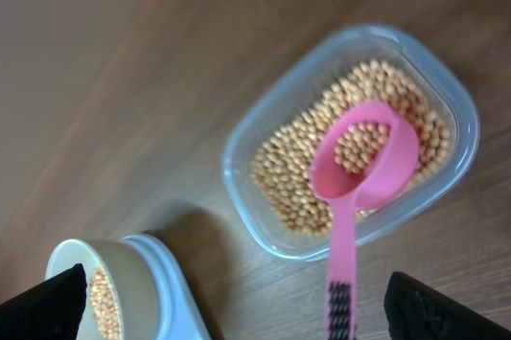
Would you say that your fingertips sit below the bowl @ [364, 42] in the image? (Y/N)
Y
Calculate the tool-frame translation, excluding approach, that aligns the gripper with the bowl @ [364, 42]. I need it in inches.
3.1 in right; 2.5 in up
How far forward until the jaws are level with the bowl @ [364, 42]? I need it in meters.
0.137 m
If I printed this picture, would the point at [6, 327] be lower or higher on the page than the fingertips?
lower
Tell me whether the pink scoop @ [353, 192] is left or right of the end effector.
right
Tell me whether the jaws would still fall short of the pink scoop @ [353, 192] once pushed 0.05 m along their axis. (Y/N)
Y
